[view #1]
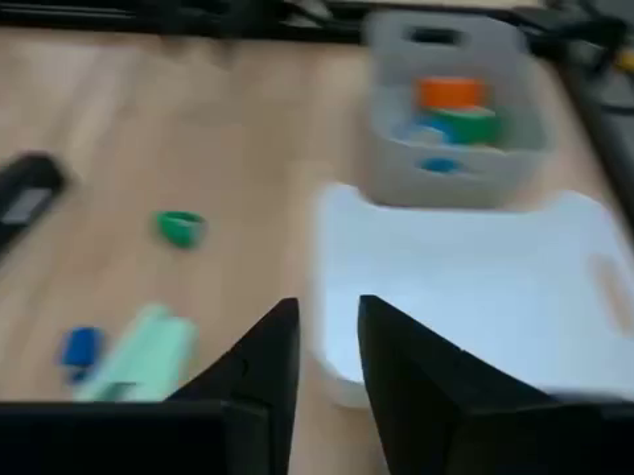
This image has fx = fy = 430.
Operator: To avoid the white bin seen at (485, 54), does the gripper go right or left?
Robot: left
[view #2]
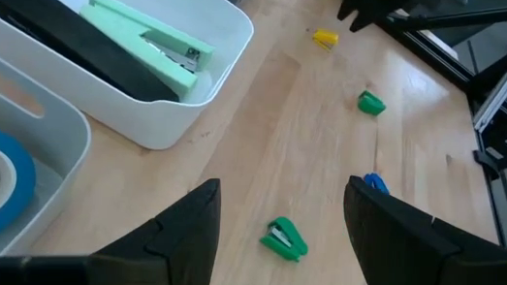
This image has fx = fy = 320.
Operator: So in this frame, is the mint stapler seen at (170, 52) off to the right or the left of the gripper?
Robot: left
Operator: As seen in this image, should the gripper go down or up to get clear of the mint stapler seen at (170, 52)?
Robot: down
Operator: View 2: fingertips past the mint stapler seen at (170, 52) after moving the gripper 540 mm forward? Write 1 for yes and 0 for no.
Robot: 1
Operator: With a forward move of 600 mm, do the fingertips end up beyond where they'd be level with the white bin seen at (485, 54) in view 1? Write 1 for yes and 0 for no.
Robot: 1
